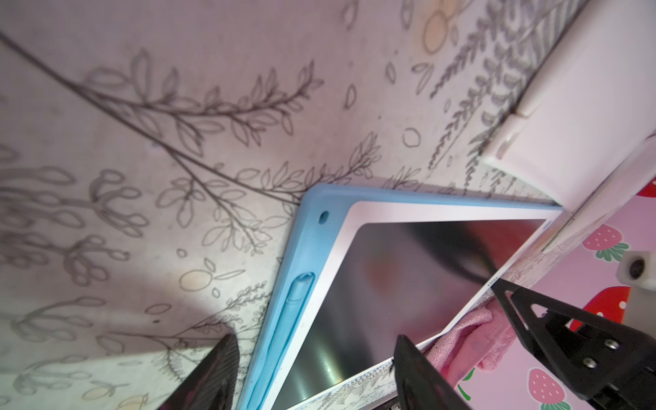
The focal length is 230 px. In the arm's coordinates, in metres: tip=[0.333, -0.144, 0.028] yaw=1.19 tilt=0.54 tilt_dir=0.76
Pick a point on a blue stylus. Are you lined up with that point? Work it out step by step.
Blue stylus: pixel (294, 312)
Going straight down, the gripper lands at: (308, 315)
Gap right in the picture ≈ -0.006 m
Gap up in the picture ≈ 0.006 m
Picture right, in the arm's axes = (cos(yaw), sin(yaw)) = (cos(1.19), sin(1.19)) = (0.372, 0.928)
Picture up, in the arm's axes = (-sin(yaw), cos(yaw)) = (-0.928, 0.372)
Move = gap right × picture right + gap up × picture up = -0.006 × (0.372, 0.928) + 0.006 × (-0.928, 0.372) = (-0.008, -0.003) m
Target = tip + move = (0.333, -0.144) + (-0.008, -0.003) = (0.325, -0.147) m
Length of the move = √((-0.008)² + (-0.003)²) = 0.009 m
Lined up (within 0.02 m)? 0.009 < 0.02, so yes
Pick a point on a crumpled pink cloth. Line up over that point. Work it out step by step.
Crumpled pink cloth: pixel (472, 334)
Going straight down, the gripper lands at: (308, 315)
Gap right in the picture ≈ 0.257 m
Gap up in the picture ≈ -0.258 m
Picture right, in the arm's axes = (cos(yaw), sin(yaw)) = (cos(1.19), sin(1.19)) = (0.372, 0.928)
Picture up, in the arm's axes = (-sin(yaw), cos(yaw)) = (-0.928, 0.372)
Move = gap right × picture right + gap up × picture up = 0.257 × (0.372, 0.928) + (-0.258) × (-0.928, 0.372) = (0.335, 0.143) m
Target = tip + move = (0.333, -0.144) + (0.335, 0.143) = (0.668, -0.001) m
Length of the move = √(0.335² + 0.143²) = 0.364 m
Lined up before moving (within 0.02 m)? 0.364 ≥ 0.02, so no
